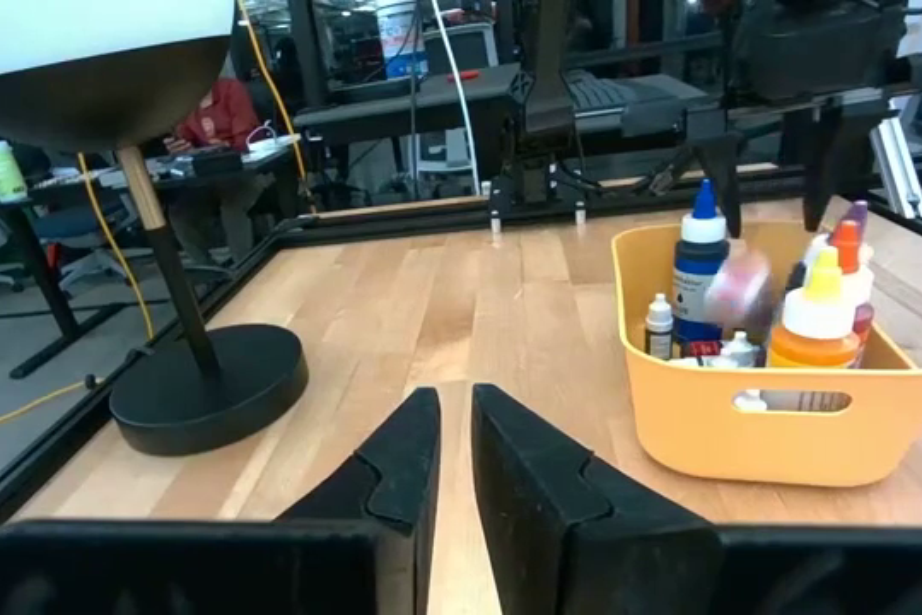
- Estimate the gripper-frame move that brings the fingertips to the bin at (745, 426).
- 153 millimeters right, then 87 millimeters down, then 136 millimeters forward
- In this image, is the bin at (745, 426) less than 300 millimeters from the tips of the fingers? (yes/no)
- Yes
